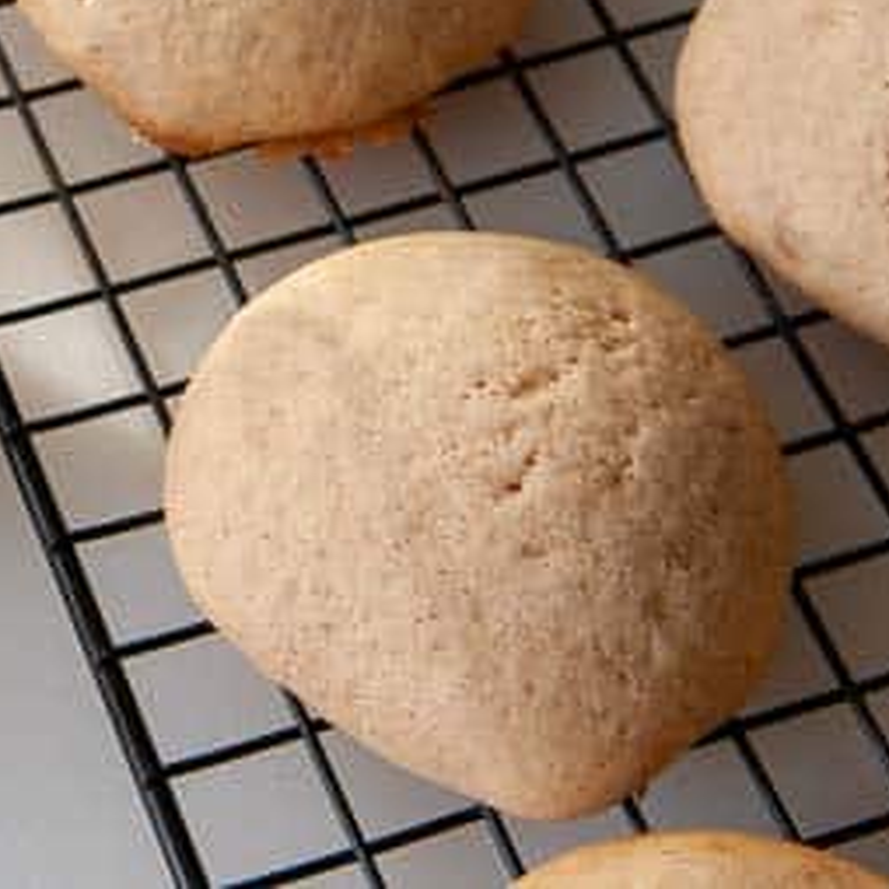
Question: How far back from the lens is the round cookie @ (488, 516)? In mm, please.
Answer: Roughly 499 mm

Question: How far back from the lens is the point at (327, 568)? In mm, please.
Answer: Roughly 502 mm

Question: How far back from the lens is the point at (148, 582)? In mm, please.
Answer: Roughly 534 mm

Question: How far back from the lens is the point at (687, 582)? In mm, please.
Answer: Roughly 498 mm

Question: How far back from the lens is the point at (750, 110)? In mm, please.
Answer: Roughly 550 mm

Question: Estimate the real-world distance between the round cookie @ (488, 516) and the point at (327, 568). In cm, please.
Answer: Roughly 1.9 cm

